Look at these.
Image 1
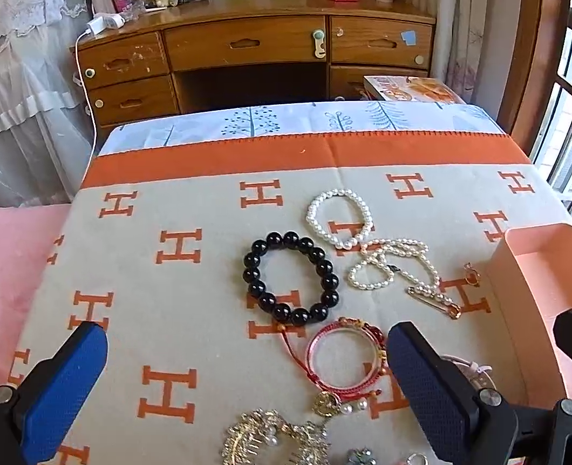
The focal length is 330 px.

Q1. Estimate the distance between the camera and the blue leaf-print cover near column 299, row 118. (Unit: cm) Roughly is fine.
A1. 48

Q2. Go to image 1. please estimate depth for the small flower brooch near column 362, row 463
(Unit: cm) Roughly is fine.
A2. 18

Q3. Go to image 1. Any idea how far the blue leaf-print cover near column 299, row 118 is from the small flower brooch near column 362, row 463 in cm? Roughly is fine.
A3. 44

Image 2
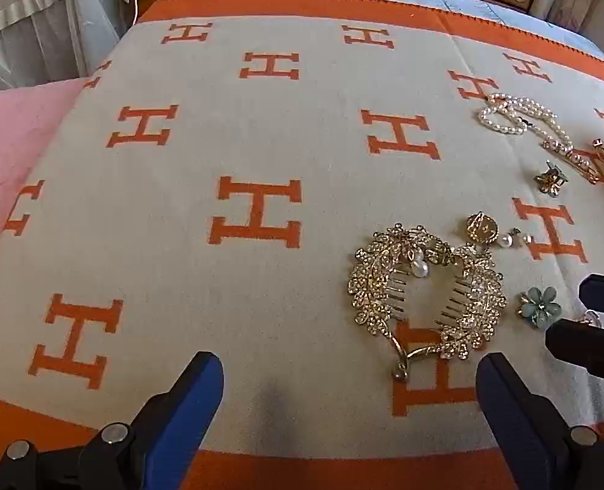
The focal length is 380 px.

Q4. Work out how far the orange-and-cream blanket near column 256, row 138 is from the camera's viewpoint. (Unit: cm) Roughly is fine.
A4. 22

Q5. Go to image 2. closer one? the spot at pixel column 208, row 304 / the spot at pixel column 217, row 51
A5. spot at pixel column 208, row 304

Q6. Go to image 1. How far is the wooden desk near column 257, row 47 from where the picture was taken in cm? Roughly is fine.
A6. 88

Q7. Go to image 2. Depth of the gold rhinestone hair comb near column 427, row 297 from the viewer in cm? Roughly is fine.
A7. 17

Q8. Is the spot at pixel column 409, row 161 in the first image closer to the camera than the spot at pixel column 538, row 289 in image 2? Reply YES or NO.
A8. NO.

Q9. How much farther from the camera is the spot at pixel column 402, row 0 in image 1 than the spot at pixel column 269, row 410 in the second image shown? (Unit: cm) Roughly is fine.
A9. 80

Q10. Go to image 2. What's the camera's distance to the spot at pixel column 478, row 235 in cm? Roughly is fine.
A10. 18

